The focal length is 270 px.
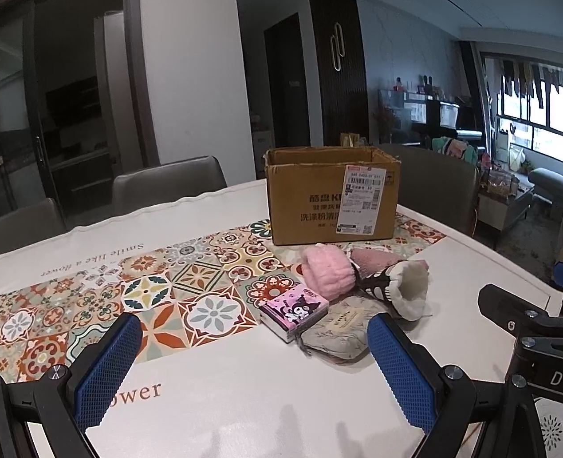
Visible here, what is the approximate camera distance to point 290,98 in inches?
126.34

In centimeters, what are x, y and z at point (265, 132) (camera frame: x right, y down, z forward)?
(-21.6, -137.7, 373.3)

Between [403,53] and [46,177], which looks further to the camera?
[403,53]

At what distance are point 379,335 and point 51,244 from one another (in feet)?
2.75

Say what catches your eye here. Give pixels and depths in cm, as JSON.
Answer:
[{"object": "pink cartoon tissue pack", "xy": [293, 311], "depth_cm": 30.8}, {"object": "white table", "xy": [214, 402], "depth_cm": 22.5}, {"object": "open cardboard box", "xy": [331, 197], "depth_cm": 45.5}, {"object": "grey pouch", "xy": [340, 331], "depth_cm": 27.9}, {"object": "fluffy pink roll", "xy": [324, 268], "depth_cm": 34.3}, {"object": "patterned tile runner", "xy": [80, 304], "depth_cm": 35.3}]

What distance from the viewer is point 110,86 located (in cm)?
129.7

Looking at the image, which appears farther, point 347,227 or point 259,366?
point 347,227

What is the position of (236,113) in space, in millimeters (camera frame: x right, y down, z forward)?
(-265, -710, 1554)

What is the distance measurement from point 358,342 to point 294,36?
3349mm

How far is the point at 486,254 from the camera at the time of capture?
0.42 meters

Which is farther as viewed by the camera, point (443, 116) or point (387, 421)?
point (443, 116)

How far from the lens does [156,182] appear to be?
2.581ft

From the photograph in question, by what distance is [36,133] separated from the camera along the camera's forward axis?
105.6 centimetres

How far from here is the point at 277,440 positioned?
18.9cm

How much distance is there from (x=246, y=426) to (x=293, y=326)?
12.2cm

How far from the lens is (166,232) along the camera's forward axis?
0.59 m

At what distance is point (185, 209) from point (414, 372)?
0.72 meters

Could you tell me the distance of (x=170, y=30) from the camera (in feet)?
3.81
